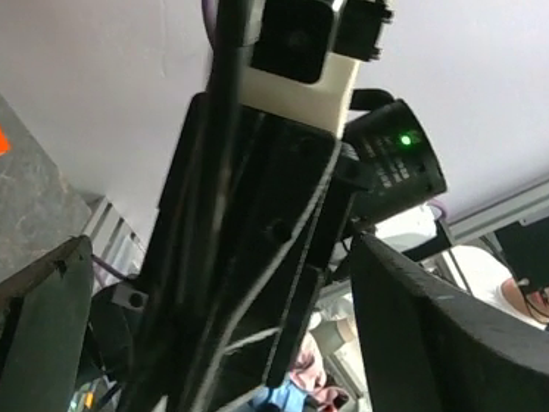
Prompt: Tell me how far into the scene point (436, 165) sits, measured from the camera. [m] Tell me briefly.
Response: The z-distance from the camera to point (436, 165) is 0.294 meters.

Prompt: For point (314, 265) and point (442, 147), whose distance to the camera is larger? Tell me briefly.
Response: Of point (314, 265) and point (442, 147), the more remote from the camera is point (442, 147).

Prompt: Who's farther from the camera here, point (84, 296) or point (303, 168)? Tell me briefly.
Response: Depth comparison of point (84, 296) and point (303, 168): the farther is point (303, 168).

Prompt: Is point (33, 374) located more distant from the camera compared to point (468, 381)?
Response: yes

